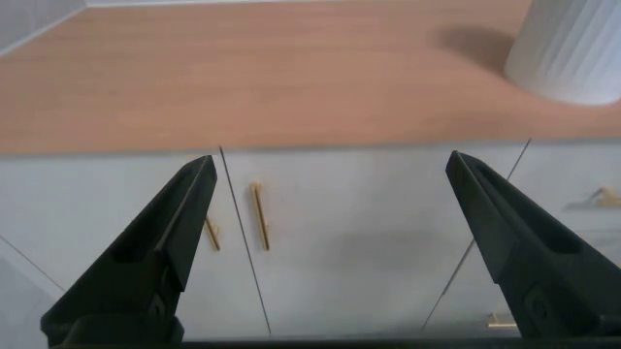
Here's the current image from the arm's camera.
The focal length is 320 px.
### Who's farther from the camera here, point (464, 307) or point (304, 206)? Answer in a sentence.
It's point (464, 307).

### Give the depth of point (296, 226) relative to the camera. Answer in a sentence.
I'd say 48.6 centimeters.

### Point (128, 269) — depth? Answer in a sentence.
I'd say 8.0 centimeters.

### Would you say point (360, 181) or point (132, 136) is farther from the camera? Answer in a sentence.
I'd go with point (360, 181).

